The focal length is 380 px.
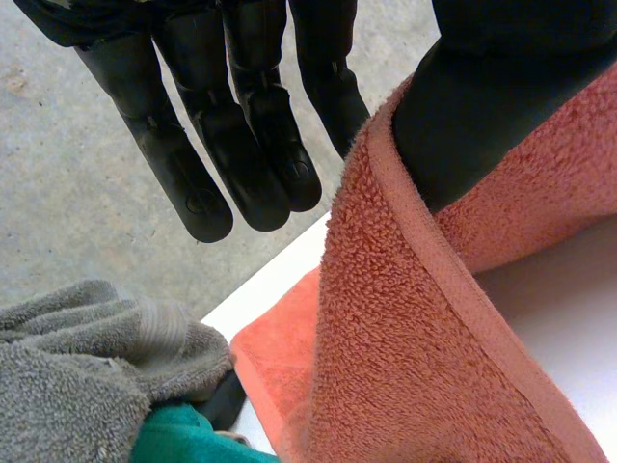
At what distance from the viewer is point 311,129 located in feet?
2.075

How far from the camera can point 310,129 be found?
2.073ft

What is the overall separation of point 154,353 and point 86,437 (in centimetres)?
12.7

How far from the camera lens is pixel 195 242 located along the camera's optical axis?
587 millimetres

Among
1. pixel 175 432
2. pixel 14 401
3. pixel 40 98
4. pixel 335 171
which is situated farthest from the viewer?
pixel 335 171

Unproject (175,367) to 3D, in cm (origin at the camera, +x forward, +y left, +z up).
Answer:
(29.3, 10.4, -10.4)

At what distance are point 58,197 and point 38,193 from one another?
0.024m

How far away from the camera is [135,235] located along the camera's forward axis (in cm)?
55.8

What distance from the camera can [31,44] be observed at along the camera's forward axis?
1.608ft

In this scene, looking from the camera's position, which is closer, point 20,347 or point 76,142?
point 20,347

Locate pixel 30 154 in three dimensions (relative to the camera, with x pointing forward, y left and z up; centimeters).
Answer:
(50.2, 37.4, 10.7)

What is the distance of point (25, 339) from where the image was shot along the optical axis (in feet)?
0.873

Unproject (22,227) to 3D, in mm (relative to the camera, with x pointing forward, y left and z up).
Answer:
(509, 389, 10)

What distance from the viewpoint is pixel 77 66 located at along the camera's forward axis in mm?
510

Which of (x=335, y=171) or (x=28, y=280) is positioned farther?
(x=335, y=171)

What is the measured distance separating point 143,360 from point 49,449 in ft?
0.430

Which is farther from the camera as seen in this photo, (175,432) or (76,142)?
(76,142)

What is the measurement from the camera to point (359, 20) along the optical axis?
2.096 feet

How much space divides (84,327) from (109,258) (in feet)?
1.012

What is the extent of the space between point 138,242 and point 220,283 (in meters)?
0.138

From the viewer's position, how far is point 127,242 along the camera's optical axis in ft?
1.823

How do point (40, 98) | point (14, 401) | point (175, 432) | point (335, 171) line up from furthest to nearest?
point (335, 171) → point (40, 98) → point (175, 432) → point (14, 401)

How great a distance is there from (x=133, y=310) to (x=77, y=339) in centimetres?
4.4
